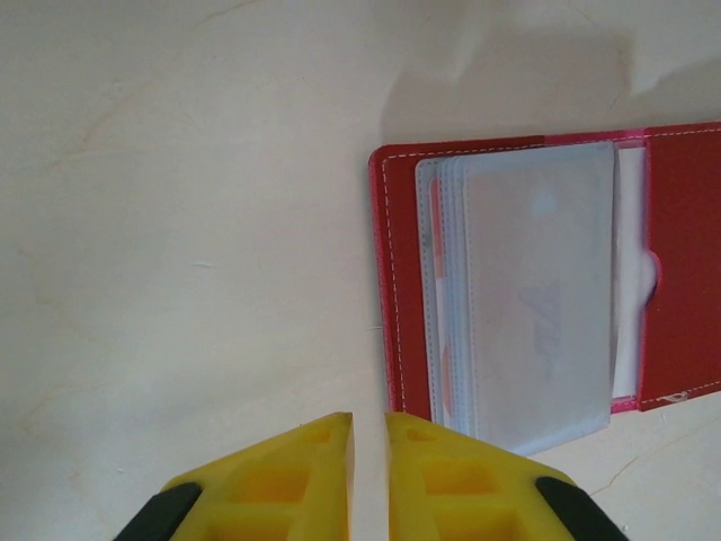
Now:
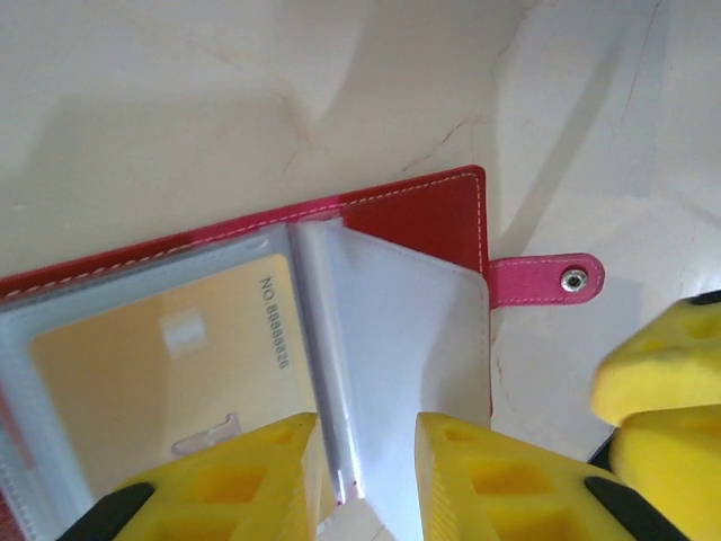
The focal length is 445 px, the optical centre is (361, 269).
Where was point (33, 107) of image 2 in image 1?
[481, 38]
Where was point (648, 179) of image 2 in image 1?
out of view
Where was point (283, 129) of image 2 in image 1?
[613, 75]
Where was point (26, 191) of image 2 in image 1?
[466, 91]
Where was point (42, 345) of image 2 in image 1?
[472, 185]
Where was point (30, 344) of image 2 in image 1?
[467, 183]
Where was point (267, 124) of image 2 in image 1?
[604, 69]
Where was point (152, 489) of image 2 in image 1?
on the gripper
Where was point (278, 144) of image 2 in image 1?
[608, 86]
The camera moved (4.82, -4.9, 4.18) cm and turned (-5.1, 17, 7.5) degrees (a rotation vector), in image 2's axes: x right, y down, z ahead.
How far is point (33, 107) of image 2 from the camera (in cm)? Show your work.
Match in image 1: (481, 38)
Lens distortion: small
Corrected for the turn = (481, 38) rotated by (5.1, -17, -7.5) degrees = (315, -14)
Disparity in x = 315 - 33 = 282 px
Pixels from centre = 315 - 361 = -46 px
Depth = (focal length * move right - pixels from centre * move ahead) / disparity = (445 * 4.82 - (-46) * 4.18) / 282 = (2144.9 - (-192.28)) / 282 = 2337.18 / 282 = 8.3 cm
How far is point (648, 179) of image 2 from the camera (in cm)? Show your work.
Match in image 1: out of view, so can't triangulate
Estimated depth ≈ 26.5 cm
